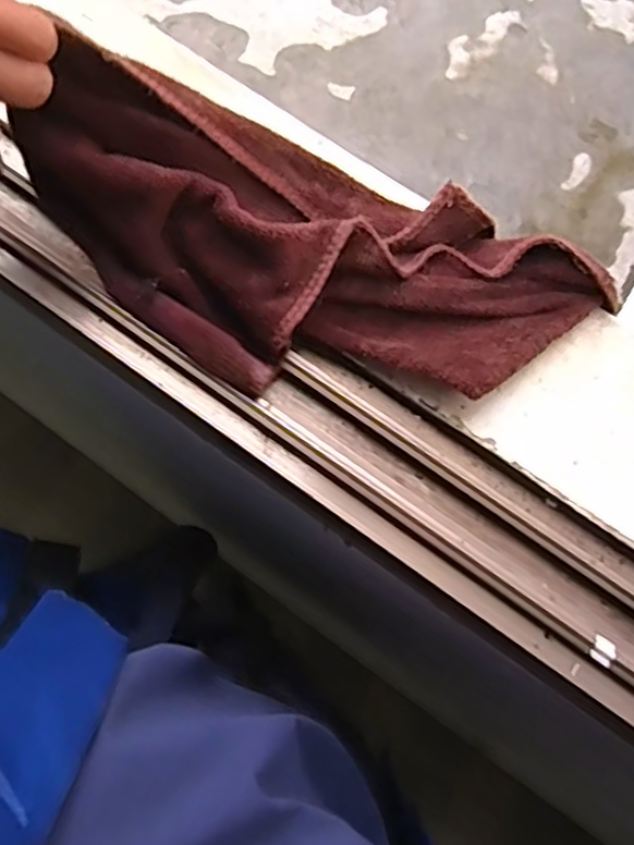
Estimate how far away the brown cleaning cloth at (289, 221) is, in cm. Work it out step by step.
Edge pixels: (8, 112), (558, 338)
Physical span ≈ 26.1 cm
Apparent span = √((558 − 8)² + (338 − 112)²) = 595 px
Focal length ≈ 760 px
Depth = focal length × physical span ÷ apparent span = 760 × 26.1 ÷ 595 = 33.3 cm
